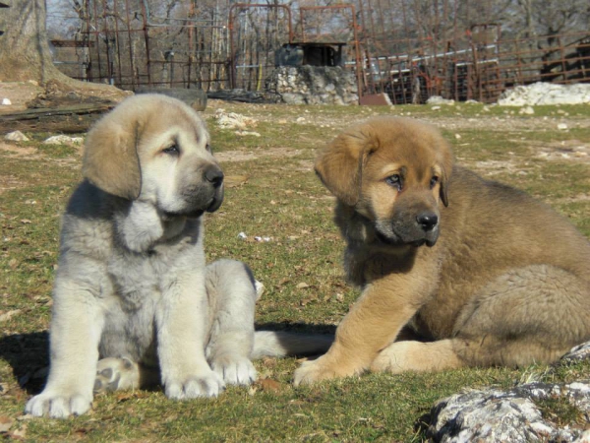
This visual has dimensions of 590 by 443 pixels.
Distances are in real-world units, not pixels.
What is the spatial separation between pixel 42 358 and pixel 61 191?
228 inches

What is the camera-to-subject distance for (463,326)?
4461 millimetres

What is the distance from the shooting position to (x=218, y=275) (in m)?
4.89

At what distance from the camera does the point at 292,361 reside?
4.88m

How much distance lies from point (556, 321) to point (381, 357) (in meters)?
1.07

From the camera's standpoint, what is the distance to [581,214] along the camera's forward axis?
384 inches

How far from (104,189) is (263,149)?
34.5ft

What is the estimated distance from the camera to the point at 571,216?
9609 mm

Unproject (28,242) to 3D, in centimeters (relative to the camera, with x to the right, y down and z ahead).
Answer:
(-287, 23, 781)

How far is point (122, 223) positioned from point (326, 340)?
1.76 meters

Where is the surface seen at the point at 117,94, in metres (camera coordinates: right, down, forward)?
(-4.82, -3.46, 19.78)

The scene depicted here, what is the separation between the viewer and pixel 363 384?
13.4 ft

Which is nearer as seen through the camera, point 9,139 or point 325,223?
point 325,223

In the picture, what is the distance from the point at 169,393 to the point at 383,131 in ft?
6.87

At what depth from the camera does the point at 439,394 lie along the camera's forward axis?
144 inches

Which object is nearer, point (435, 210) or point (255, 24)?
point (435, 210)

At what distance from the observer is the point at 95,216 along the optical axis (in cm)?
407

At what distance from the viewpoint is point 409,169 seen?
448 cm

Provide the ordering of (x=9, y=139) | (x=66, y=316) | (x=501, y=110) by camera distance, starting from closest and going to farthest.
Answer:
(x=66, y=316) → (x=9, y=139) → (x=501, y=110)

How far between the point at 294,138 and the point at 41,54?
7.94 meters

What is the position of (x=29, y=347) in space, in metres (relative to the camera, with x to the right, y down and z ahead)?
(-1.85, 0.88, 5.09)

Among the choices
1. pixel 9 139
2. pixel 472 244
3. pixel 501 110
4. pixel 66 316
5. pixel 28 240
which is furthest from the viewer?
pixel 501 110
